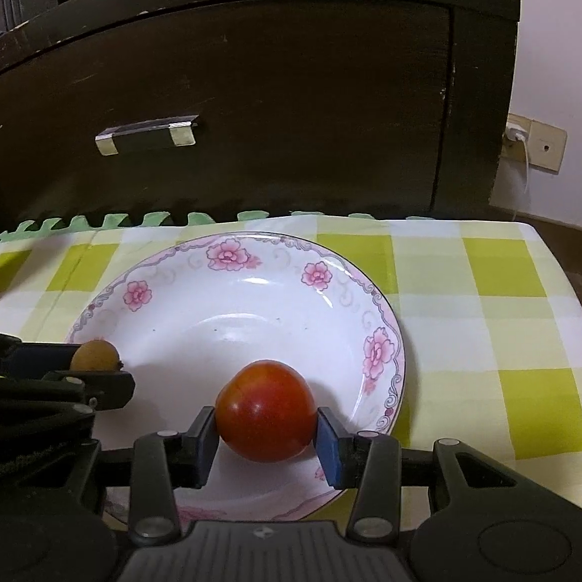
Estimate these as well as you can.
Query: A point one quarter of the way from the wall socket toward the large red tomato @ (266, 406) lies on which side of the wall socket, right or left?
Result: left
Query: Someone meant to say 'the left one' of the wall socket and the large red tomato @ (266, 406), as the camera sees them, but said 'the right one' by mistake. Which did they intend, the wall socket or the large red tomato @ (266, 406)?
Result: the large red tomato
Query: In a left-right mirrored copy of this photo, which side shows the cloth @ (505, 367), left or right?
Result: left
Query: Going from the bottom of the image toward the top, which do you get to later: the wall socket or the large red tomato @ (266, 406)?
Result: the wall socket
